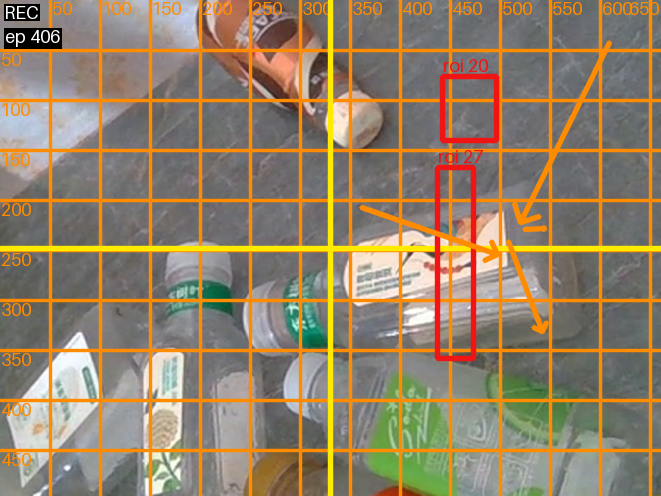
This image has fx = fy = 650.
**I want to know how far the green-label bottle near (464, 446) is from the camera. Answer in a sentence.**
I'd say 9.5 inches.

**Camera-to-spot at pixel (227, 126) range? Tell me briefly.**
About 19.5 inches from the camera.

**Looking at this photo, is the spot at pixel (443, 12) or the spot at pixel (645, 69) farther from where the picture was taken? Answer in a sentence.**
The spot at pixel (443, 12) is more distant.

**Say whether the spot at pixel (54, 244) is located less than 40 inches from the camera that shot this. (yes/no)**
Yes

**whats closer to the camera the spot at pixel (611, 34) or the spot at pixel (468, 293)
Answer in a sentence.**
The closer one is the spot at pixel (468, 293).

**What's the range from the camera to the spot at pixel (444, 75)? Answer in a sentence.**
It's roughly 15.5 inches from the lens.

